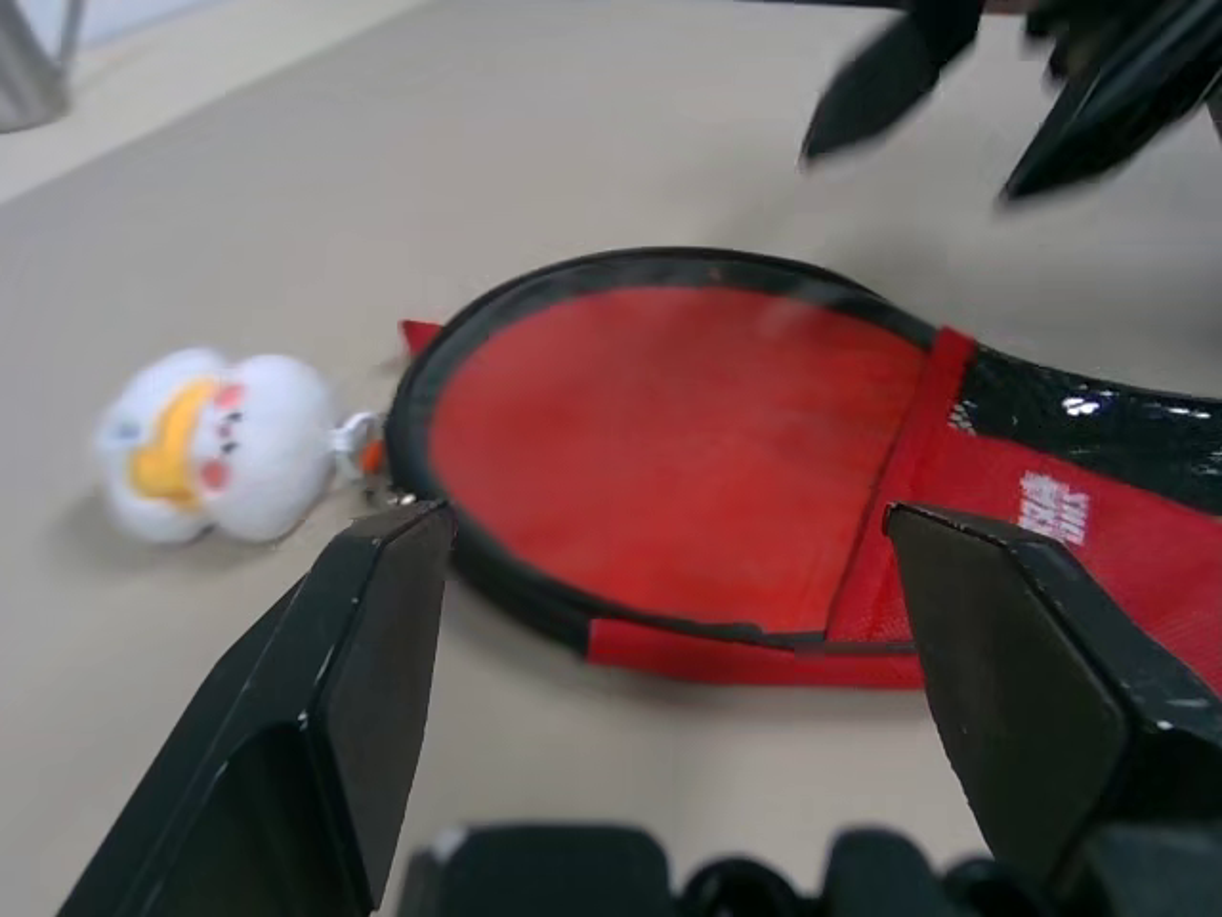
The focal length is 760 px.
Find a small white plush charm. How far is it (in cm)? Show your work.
Pixel: (210, 440)
Edge pixels: (235, 363), (235, 535)
Size in pixels = 535 − 363 = 172 px
Physical size ≈ 5.0 cm
Depth = focal length × physical size ÷ size in pixels = 760 × 5.0 ÷ 172 = 22.1 cm
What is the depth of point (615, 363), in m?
0.256
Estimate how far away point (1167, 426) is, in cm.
21.8
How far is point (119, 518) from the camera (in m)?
0.209
